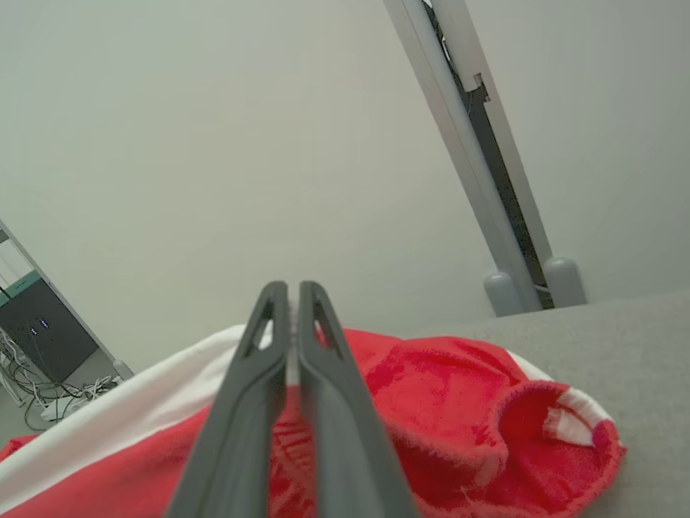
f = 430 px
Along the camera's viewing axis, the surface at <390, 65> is 21.3 in out.
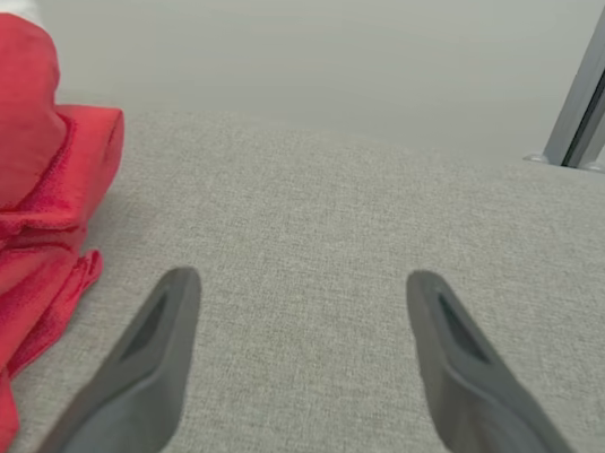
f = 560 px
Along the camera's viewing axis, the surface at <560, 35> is 24.4 in out.
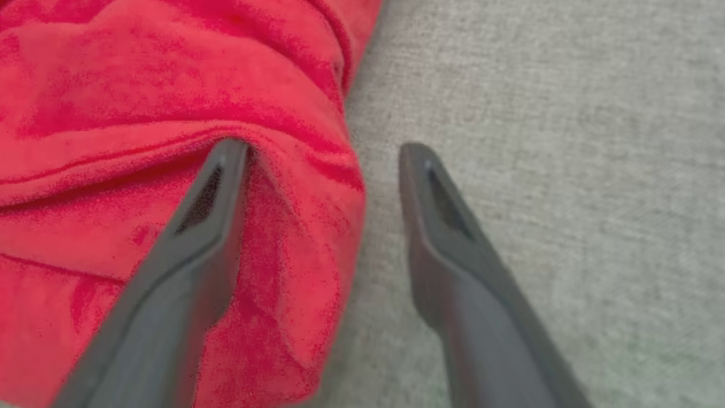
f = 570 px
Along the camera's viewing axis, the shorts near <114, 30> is 4.6 in out.
